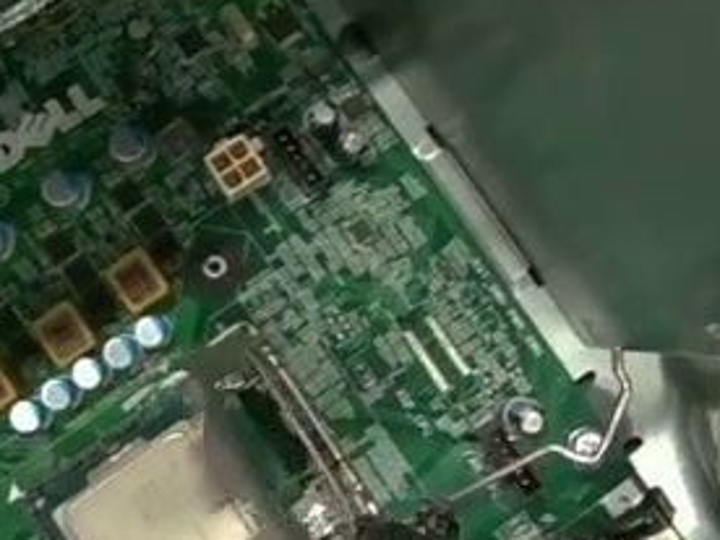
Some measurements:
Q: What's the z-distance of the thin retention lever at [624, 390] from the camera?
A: Roughly 236 millimeters
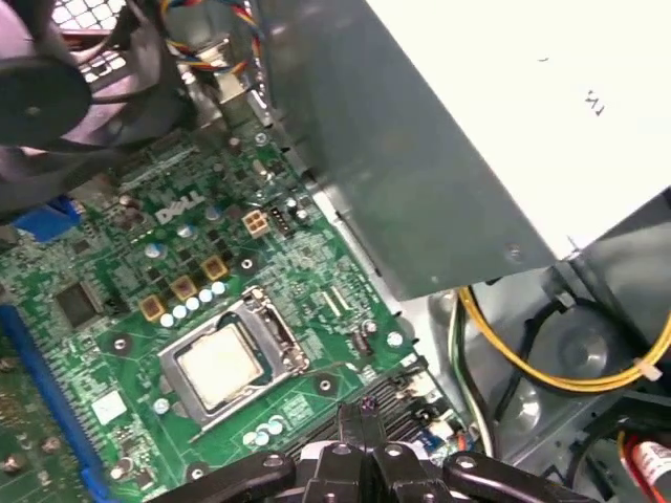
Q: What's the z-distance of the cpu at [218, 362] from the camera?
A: Roughly 206 millimeters
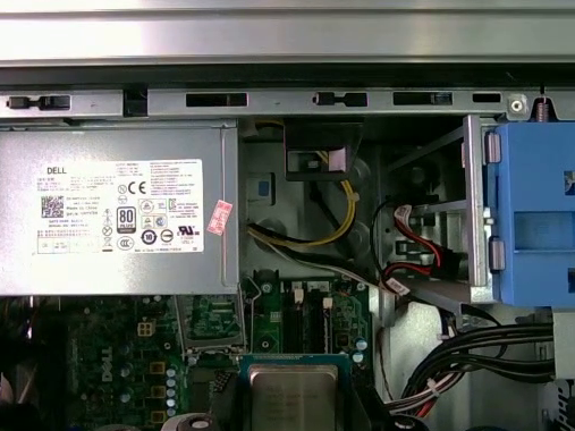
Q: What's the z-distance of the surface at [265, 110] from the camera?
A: Roughly 199 millimeters
